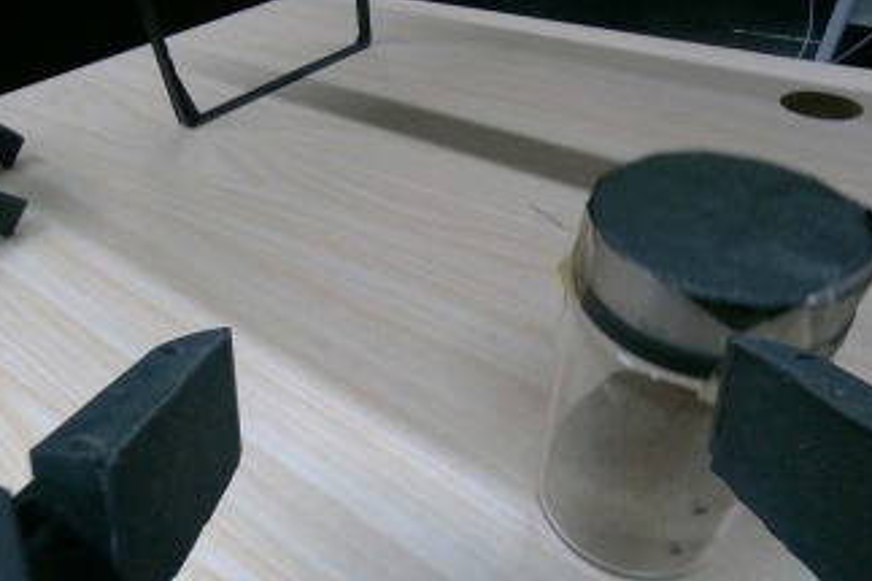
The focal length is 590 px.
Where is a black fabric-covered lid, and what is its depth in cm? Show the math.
Pixel: (751, 239)
Endpoints: (624, 168), (831, 286)
Apparent size = √((831 - 624)² + (286 - 168)²) = 238 px
Actual size ≈ 4.8 cm
Depth = focal length × actual size / apparent size = 590 × 4.8 / 238 = 11.9 cm
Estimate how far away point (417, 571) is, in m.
0.174
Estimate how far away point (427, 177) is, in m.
0.346
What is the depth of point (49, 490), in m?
0.061
